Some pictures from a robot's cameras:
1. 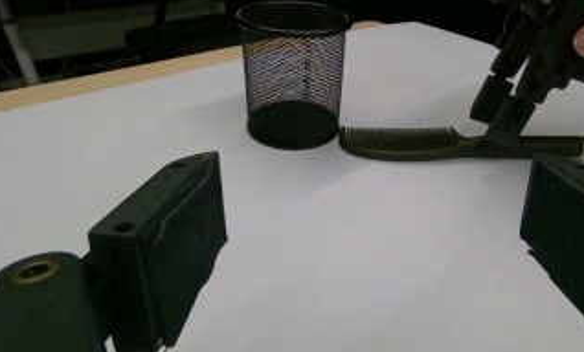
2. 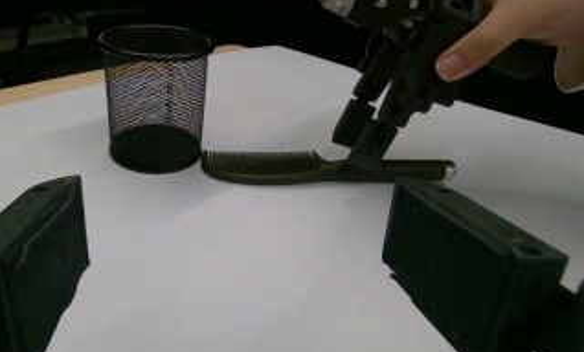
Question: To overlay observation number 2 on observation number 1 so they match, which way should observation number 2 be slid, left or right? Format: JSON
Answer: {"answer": "right"}

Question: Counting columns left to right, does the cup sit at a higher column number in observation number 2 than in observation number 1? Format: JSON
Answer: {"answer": "no"}

